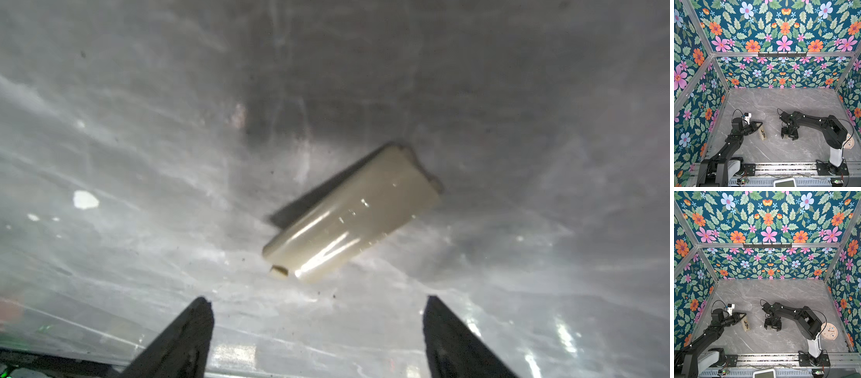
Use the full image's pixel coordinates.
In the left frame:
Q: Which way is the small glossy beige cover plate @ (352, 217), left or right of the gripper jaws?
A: Right
